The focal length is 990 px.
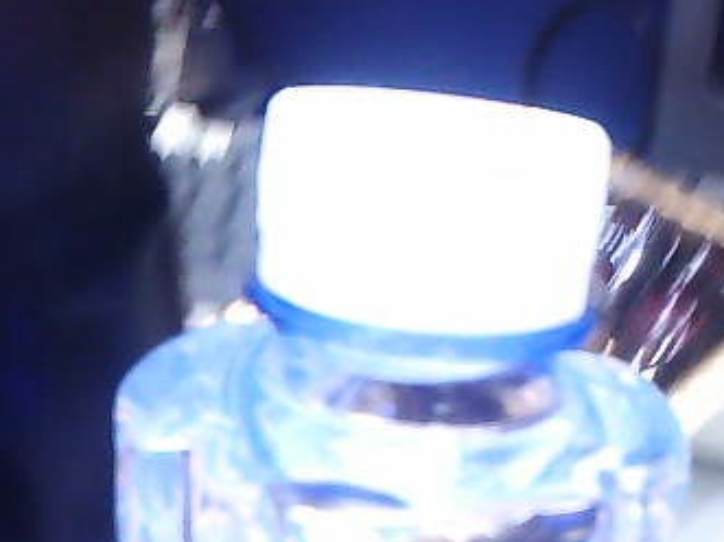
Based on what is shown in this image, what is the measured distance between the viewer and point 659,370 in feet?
0.945

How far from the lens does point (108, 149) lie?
10.9 centimetres

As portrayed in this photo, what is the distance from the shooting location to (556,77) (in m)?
0.494

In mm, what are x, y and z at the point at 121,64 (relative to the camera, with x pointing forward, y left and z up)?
(107, 25, 22)

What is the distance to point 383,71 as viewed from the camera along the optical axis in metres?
0.535

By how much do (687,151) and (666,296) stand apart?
0.155 meters

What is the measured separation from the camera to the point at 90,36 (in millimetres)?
102

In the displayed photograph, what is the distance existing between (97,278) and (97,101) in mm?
20

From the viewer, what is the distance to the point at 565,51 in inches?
19.15

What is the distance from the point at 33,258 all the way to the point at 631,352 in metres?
0.224

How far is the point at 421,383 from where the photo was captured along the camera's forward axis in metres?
0.078

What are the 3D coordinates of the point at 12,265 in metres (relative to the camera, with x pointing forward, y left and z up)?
(0.105, 0.035, 0.001)

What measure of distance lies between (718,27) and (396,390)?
379 mm

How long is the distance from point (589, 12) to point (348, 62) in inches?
5.37

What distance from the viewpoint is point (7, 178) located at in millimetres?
100

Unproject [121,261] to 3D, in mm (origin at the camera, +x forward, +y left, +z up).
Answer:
(115, 27, 1)

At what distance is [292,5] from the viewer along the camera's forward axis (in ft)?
1.757
